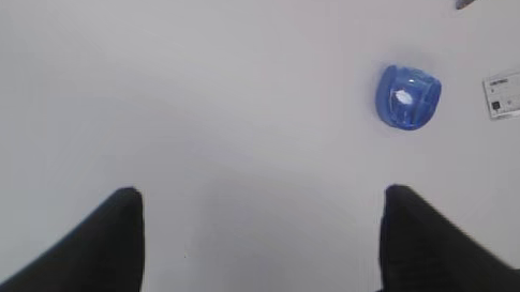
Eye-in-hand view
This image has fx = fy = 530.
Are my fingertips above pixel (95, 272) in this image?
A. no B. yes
B
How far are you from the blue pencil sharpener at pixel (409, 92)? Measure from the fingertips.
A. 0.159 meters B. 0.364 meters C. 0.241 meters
C
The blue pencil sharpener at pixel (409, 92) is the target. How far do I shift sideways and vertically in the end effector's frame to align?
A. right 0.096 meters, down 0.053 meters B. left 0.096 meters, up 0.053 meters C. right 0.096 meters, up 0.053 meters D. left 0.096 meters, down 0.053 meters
A
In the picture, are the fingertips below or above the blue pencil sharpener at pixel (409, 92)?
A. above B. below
B
